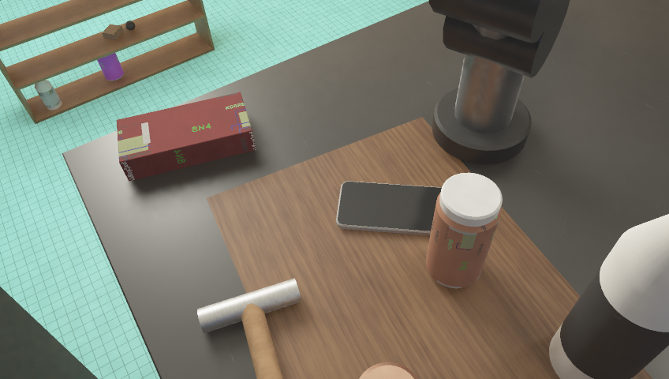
Operator: Work out how far the hammer @ <253, 321> is from the camera's viewpoint. Round it. Tell me briefly.
Robot: About 22 inches.
Operator: From the camera, how far is the phone @ <386, 208>? Round it. Tell me briefly.
Robot: It's 26 inches away.
Operator: Which is at a greater distance from the camera, pixel <158, 118> or the jar @ <463, 229>? Tell me briefly.
Robot: pixel <158, 118>
